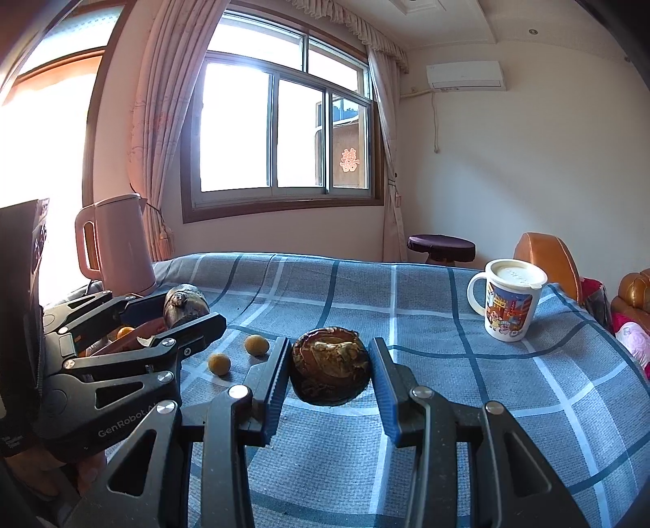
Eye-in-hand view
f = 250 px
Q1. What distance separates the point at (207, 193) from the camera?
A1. About 1.21 metres

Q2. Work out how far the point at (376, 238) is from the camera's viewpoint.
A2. About 2.38 metres

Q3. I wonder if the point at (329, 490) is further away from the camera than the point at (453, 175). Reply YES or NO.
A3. NO

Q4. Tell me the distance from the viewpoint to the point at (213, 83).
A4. About 1.03 metres

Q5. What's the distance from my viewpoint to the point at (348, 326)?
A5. About 0.35 metres

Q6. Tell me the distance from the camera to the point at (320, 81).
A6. About 1.50 metres

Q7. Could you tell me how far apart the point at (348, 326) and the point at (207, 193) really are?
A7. About 1.23 metres

